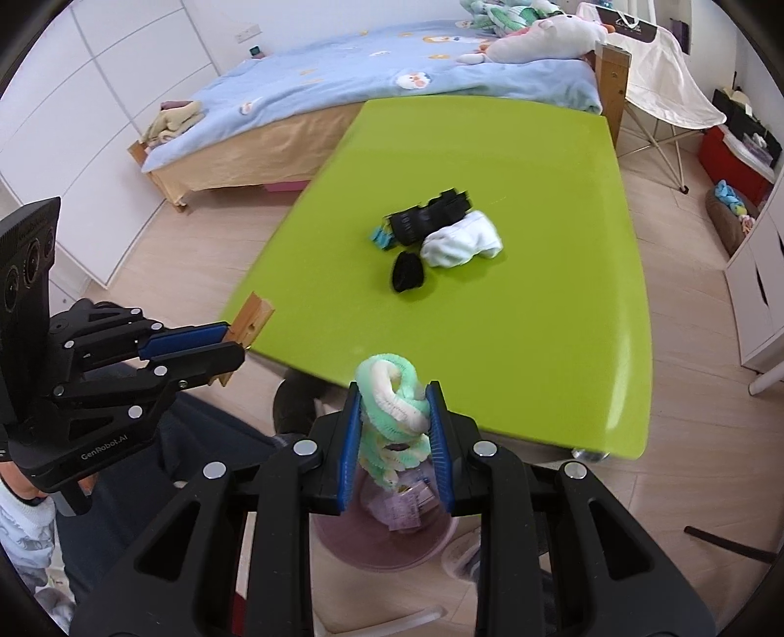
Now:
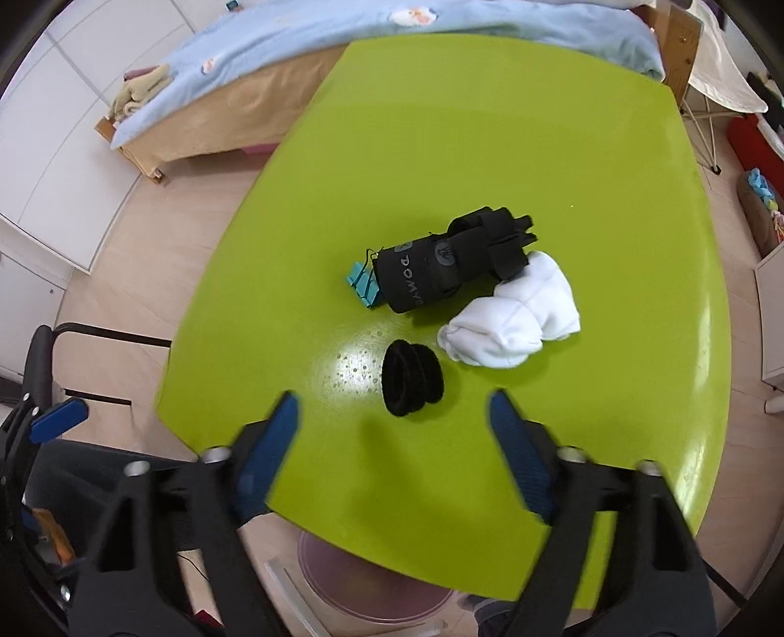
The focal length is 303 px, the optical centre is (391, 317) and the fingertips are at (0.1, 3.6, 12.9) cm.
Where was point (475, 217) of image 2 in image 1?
[440, 196]
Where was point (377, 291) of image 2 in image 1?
[389, 238]
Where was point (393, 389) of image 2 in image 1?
[397, 277]
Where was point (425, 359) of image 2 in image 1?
[414, 258]
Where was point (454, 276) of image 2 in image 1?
[430, 225]
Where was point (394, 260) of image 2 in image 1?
[399, 219]
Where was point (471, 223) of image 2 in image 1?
[437, 199]
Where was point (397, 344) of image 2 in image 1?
[401, 254]
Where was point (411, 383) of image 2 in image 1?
[406, 270]
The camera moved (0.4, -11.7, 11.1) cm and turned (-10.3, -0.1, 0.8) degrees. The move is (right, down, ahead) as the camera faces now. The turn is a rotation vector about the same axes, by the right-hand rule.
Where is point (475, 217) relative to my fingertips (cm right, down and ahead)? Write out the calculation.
Same point in image 1: (440, 196)
Lens distortion: too large to triangulate
Depth by eye ≈ 14.6 cm
Right of the camera ≈ 4.3 cm
Down from the camera ≈ -5.2 cm
Offset = (right, down, depth) - fingertips = (4.3, -5.2, 14.6) - (0.1, 3.6, 12.9) = (4.2, -8.8, 1.7) cm
Would the fingertips close on that exact spot? no
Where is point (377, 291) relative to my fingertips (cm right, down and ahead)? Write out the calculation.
Same point in image 1: (389, 238)
Lens distortion: small
Corrected for the turn = (389, 238) rotated by (10.3, 0.1, -0.8) degrees = (388, 176)
Shift in y = 176 - 291 = -115 px
Pixels from centre = 176 - 317 = -141 px
Depth = (focal length · move down - pixels from centre · move ahead) / shift = (303 · (-11.7) - (-141) · 11.1) / (-115) = (-3545.1 - (-1565.1)) / (-115) = -1980 / (-115) = 17.2 cm
Right of the camera = (x - centre x) · depth / focal length = (377 - 391) · 17.2 / 303 = -0.8 cm
Down from the camera = (y - centre y) · depth / focal length = (291 - 317) · 17.2 / 303 = -1.5 cm
Offset = (right, down, depth) - fingertips = (-0.8, -1.5, 17.2) - (0.1, 3.6, 12.9) = (-0.9, -5.1, 4.3) cm
Would the fingertips close on that exact spot? no
